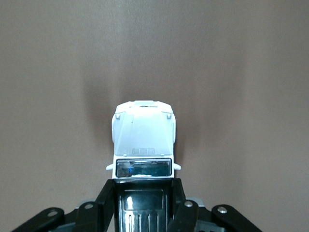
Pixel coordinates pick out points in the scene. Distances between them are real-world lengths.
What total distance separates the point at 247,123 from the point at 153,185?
103 millimetres

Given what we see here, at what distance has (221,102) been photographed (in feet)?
0.550

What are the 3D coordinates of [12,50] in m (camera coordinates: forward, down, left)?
(0.155, -0.056, 0.120)

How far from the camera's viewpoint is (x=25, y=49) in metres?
0.155

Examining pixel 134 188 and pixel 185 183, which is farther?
pixel 185 183

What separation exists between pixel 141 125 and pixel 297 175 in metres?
0.162

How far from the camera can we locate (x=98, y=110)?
0.165m

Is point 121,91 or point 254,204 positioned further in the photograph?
point 254,204

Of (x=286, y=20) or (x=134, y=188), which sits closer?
(x=134, y=188)

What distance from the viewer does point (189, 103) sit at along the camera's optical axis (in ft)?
0.548

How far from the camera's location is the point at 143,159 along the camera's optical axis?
144 mm

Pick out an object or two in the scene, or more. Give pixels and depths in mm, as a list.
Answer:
- jeep (143,138): 147 mm

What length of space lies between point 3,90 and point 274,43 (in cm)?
23.8

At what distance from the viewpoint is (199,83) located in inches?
6.48

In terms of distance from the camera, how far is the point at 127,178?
0.138m

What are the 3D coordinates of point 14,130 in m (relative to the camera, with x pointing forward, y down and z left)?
(0.166, 0.011, 0.126)

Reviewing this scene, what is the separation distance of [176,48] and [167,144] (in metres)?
0.081

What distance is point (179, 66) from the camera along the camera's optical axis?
0.162m
